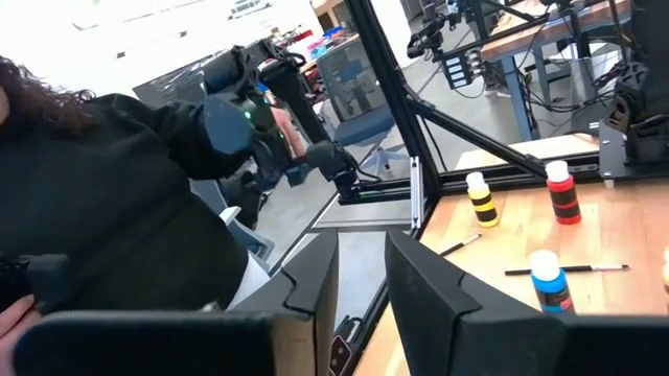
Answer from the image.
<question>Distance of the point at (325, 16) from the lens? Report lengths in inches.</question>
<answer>Around 209 in.</answer>
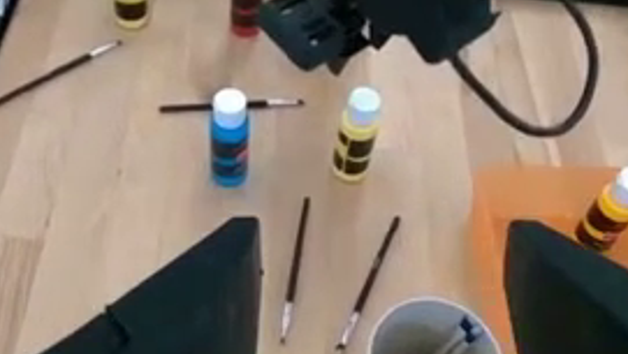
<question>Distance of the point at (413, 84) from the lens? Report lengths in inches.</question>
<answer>Around 31 in.</answer>
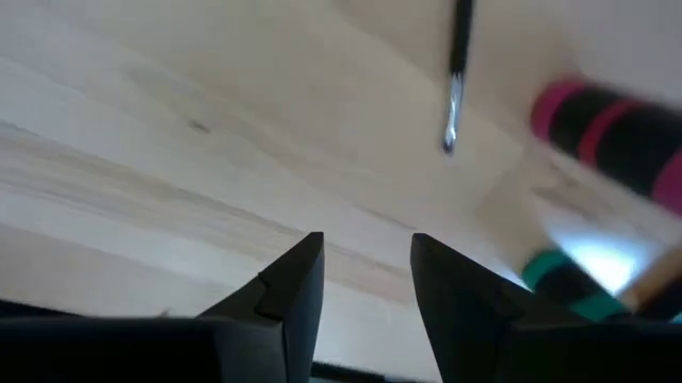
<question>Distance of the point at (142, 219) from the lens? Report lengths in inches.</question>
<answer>Around 6 in.</answer>
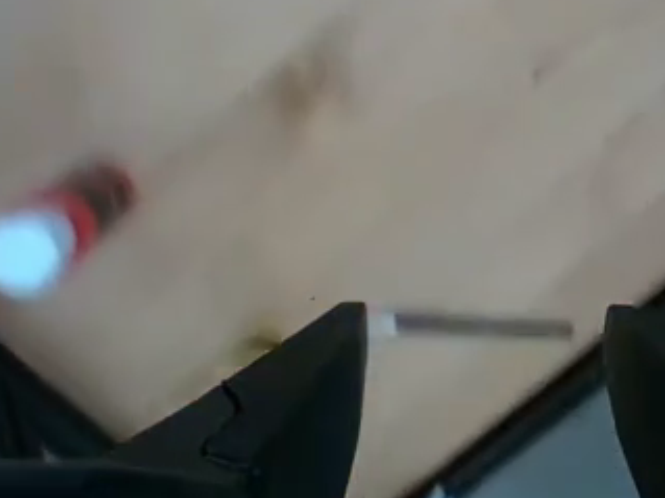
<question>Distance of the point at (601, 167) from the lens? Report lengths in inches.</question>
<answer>Around 14 in.</answer>
